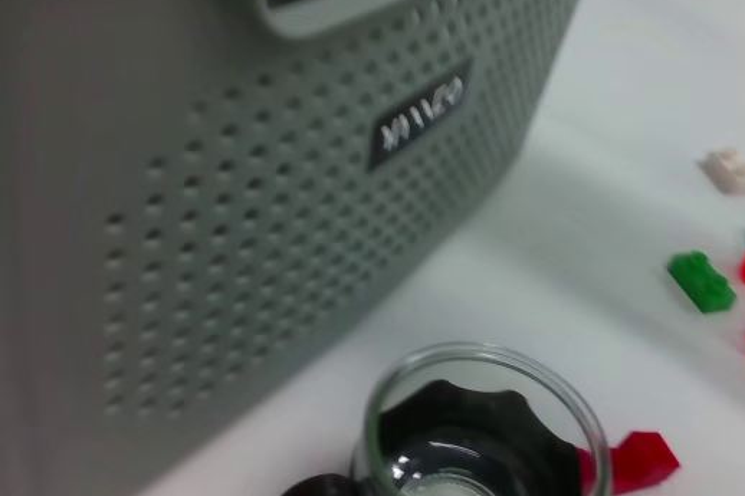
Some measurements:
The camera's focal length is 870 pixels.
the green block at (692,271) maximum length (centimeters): 3.2
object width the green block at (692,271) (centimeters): 1.7
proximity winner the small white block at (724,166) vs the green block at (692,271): green block
